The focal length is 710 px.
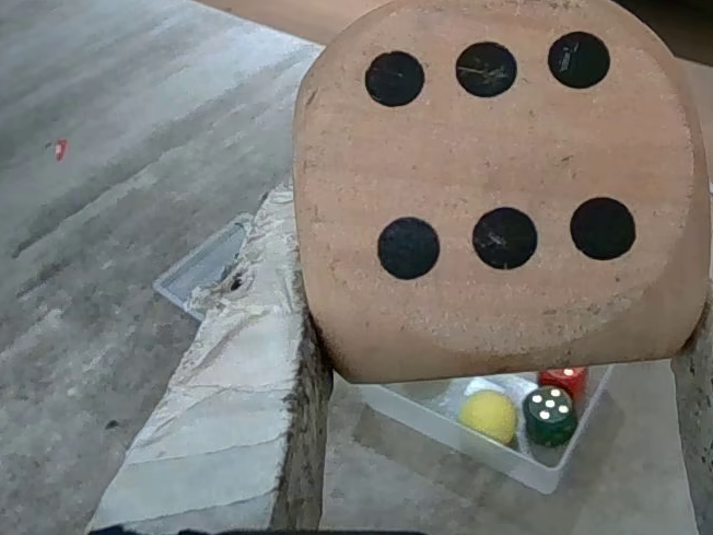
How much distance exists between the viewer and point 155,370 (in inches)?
37.58

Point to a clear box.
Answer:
(432, 418)

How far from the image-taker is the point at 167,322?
3.318ft

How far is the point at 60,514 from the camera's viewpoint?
2.750ft

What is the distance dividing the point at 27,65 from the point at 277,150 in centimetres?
74.6

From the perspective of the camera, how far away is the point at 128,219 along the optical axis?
3.878 feet

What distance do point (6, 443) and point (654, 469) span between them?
2.524 feet

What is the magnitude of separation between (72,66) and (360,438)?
117.9 cm

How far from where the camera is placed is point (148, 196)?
121.6 centimetres

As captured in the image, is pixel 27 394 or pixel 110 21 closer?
pixel 27 394

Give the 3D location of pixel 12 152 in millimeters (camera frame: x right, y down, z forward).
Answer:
(-643, -218, 1387)

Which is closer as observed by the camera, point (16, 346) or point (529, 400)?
point (529, 400)

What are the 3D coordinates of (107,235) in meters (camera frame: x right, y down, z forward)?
(-0.392, -0.052, 1.164)

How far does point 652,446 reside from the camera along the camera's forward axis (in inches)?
29.49

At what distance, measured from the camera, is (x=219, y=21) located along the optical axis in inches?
64.54

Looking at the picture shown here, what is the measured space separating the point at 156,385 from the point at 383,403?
0.995 ft

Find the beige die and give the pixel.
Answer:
(498, 181)

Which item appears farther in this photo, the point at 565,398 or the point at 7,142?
the point at 7,142

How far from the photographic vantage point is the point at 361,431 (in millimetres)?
836
